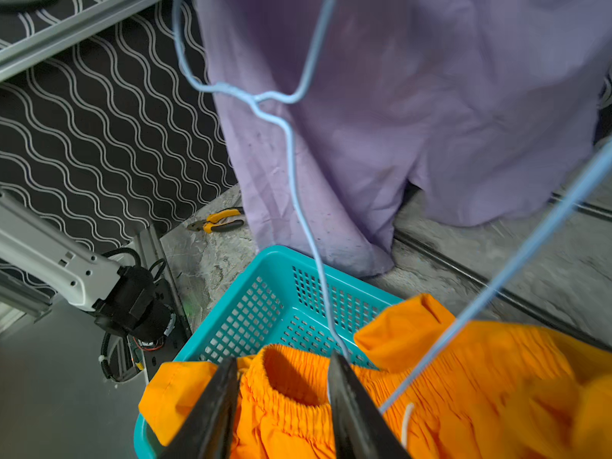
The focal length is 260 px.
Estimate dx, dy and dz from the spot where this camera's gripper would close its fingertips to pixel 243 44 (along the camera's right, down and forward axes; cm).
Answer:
(-4.0, -17.9, 9.2)

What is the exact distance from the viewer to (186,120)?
0.590 metres

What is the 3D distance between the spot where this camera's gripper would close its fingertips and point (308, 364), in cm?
20.0

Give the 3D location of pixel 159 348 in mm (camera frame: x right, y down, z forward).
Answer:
(-246, 186, 414)

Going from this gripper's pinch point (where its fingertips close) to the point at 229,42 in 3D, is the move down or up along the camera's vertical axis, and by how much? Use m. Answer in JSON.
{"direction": "up", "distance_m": 0.178}

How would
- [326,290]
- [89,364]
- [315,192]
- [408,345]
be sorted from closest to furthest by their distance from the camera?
[408,345] → [315,192] → [326,290] → [89,364]

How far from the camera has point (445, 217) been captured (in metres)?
0.396

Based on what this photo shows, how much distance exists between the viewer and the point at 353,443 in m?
0.074

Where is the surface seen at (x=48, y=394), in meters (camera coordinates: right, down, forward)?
(-0.449, 0.269, 0.416)

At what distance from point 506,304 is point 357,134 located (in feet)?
0.941

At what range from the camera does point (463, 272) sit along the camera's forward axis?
1.286ft

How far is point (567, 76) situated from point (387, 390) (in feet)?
1.019

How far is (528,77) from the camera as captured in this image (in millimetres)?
234

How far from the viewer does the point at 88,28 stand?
15.85 inches

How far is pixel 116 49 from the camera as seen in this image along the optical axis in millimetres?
453

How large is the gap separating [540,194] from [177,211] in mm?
758

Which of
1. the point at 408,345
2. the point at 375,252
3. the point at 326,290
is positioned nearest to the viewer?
the point at 408,345

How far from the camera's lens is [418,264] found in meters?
0.422

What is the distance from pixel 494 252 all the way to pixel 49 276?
594 millimetres

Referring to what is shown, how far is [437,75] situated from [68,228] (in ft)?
2.390

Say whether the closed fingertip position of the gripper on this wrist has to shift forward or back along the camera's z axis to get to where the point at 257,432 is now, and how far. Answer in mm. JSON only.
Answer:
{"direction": "forward", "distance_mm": 142}

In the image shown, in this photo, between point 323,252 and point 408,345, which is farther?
point 323,252

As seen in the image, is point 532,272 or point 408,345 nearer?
point 408,345

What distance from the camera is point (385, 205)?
36.9cm

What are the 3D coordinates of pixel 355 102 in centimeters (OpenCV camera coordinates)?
(4.5, -11.3, 24.7)

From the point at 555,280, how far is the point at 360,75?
0.364m

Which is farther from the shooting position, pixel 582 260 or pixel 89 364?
pixel 89 364
